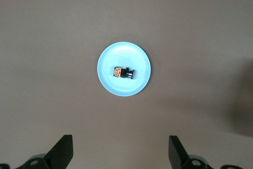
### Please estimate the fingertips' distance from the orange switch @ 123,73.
39.0 cm

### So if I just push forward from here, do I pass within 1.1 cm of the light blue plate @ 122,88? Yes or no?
no

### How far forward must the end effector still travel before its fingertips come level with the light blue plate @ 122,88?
41.8 cm

